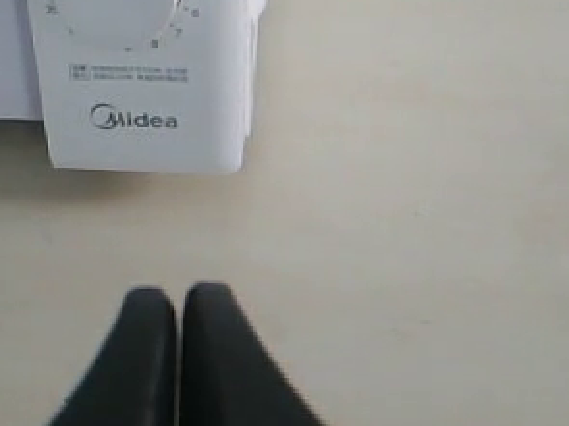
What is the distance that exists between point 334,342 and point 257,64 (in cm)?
18.1

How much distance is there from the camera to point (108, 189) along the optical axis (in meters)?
0.406

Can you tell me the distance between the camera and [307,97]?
460mm

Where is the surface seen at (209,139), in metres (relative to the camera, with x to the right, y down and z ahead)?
(-0.029, -0.028, 0.369)

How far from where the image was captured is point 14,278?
365mm

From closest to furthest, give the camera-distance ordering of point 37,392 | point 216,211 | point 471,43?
point 37,392, point 216,211, point 471,43

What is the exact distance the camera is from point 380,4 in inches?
20.75

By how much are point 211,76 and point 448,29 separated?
20.2cm

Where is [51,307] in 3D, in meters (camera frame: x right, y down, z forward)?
(-0.087, 0.036, 0.355)

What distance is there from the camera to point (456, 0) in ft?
1.743

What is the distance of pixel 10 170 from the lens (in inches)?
16.29

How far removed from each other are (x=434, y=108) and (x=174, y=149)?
14.2 cm

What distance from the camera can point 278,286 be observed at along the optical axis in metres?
0.368

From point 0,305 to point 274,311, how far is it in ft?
0.336

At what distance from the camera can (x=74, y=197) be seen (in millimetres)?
401

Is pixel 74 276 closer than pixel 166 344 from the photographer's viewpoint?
No

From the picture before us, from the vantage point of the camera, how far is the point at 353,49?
49.3 cm

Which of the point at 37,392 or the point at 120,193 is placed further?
the point at 120,193

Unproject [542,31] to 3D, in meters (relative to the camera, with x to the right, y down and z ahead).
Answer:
(0.134, -0.095, 0.508)

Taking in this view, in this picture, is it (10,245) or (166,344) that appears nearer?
(166,344)

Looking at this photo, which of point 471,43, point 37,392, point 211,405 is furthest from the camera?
point 471,43

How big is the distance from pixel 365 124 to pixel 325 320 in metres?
0.122

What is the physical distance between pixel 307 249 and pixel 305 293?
0.023 m
